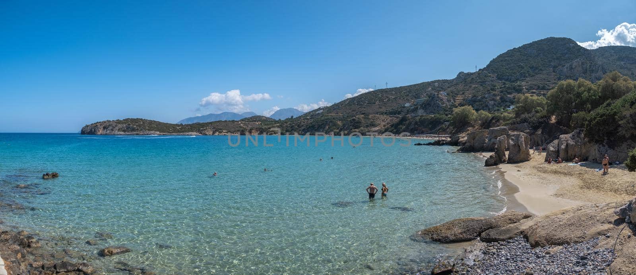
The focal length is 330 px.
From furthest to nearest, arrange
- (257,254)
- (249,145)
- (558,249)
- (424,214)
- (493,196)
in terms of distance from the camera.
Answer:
(249,145) → (493,196) → (424,214) → (257,254) → (558,249)

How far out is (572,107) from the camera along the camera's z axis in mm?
42500

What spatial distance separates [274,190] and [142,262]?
11080 mm

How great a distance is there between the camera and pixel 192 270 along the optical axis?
923 cm

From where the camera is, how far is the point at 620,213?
8156 millimetres

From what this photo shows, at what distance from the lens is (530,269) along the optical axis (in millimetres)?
7496

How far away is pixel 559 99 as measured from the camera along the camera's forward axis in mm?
44562

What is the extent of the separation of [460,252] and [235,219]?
8.80 m

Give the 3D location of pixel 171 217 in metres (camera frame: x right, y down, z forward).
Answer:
(-6.38, 3.48, 14.17)

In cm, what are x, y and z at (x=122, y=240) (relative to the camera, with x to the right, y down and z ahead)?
(-685, 362, 1139)

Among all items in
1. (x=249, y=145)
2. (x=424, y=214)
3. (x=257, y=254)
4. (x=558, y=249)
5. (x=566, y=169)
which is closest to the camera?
(x=558, y=249)

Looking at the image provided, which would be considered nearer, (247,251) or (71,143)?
(247,251)

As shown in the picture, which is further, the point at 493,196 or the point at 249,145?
the point at 249,145

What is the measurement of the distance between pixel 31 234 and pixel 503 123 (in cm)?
6840

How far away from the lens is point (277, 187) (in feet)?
70.0

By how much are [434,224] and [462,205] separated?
12.6 feet

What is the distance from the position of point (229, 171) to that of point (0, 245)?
63.0ft

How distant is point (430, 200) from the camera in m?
17.2

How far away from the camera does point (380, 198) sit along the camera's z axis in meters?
17.9

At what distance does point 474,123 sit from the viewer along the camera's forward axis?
7944 centimetres

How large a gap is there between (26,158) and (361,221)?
156ft

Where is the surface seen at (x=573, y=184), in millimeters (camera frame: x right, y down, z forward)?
(14241, 2615, 18141)

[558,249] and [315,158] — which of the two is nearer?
[558,249]
